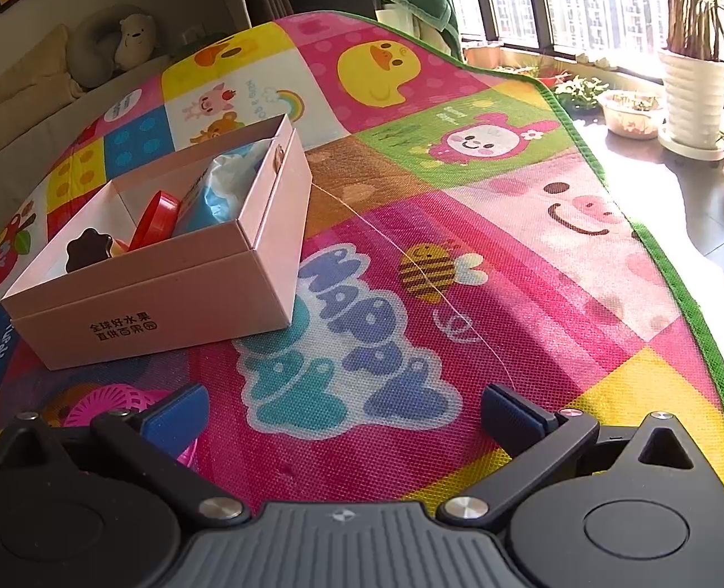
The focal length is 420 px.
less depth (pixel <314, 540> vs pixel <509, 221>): pixel <314, 540>
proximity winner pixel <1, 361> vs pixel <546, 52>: pixel <1, 361>
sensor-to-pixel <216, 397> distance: 192mm
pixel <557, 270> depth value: 204mm
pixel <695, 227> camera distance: 941mm
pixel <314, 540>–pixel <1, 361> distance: 400mm
